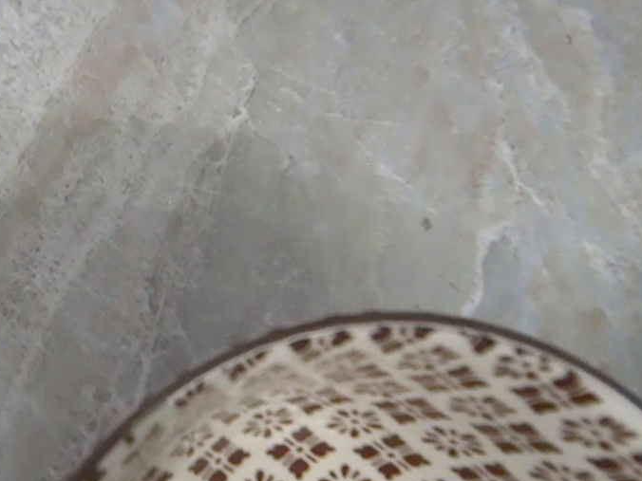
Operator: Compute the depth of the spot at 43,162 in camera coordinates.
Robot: 5.1 inches
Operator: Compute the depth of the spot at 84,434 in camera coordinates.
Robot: 5.2 inches
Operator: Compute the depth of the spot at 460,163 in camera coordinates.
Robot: 7.0 inches
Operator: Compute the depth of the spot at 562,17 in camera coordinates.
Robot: 7.6 inches
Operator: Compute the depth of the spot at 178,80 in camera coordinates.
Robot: 5.8 inches
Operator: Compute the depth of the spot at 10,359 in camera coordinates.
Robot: 4.9 inches
